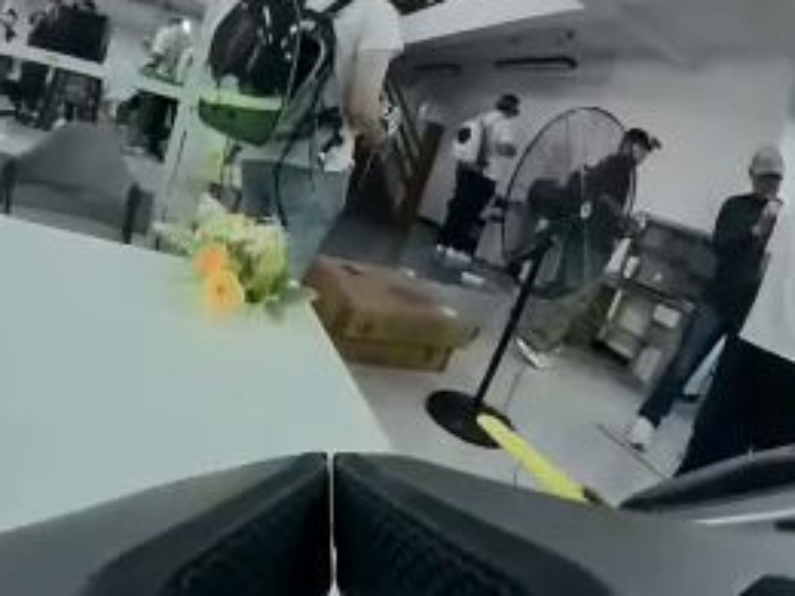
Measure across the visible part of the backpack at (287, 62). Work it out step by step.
True size ≈ 32.7 cm
Endpoints: (213, 46), (332, 73)
Size in pixels = √((332 - 213)² + (73 - 46)²) = 122 px
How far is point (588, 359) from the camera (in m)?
3.484
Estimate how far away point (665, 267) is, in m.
3.407
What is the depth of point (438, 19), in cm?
472.0
